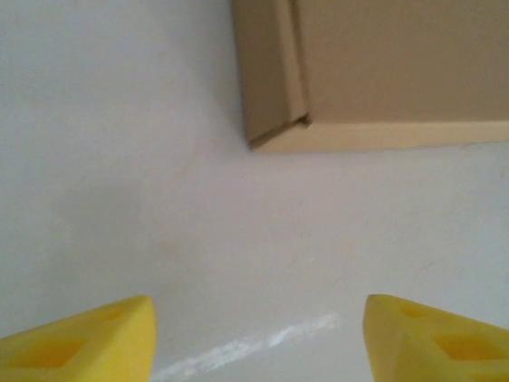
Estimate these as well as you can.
end effector tip to the box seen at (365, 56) distance: 4.4 inches
